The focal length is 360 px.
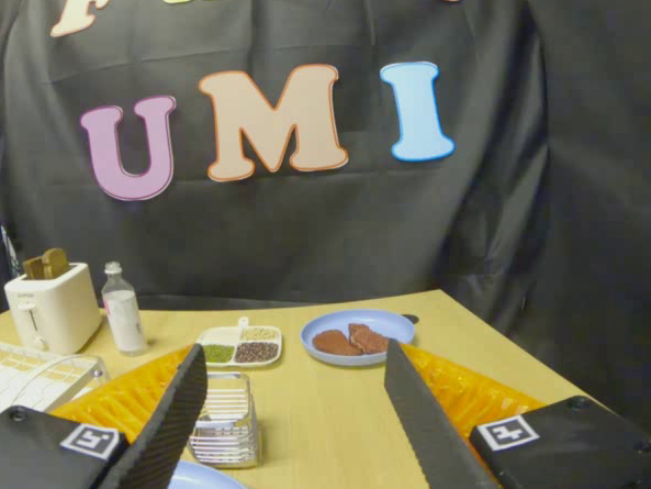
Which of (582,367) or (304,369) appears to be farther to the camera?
(582,367)

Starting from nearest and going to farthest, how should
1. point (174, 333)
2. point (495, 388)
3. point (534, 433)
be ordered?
1. point (534, 433)
2. point (495, 388)
3. point (174, 333)

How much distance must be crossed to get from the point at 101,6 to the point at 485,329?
1499 millimetres

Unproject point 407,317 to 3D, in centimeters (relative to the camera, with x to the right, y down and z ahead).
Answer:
(16.9, 17.2, 71.4)

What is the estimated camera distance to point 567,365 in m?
0.80

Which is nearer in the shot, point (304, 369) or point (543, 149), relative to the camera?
point (304, 369)

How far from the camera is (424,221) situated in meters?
0.90

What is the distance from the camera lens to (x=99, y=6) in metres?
0.75

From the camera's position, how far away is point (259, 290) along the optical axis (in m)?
0.99

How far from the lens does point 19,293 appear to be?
0.47 meters

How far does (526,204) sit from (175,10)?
1210 mm

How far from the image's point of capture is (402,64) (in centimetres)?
85.4

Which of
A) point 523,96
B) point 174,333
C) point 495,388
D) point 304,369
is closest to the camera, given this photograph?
point 495,388

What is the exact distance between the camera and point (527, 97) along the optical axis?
0.83m

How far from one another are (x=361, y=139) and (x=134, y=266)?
30.44 inches

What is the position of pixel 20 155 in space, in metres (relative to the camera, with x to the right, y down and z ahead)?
(-0.983, -0.299, 0.816)

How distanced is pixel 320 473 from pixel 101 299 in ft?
3.10

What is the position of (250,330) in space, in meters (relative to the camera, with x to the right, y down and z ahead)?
(-0.139, 0.189, 0.659)

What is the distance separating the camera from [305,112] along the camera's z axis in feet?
2.90

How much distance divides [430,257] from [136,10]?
1231mm

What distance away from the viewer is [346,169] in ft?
3.00

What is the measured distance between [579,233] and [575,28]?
0.66 metres

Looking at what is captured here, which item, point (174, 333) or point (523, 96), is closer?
point (174, 333)
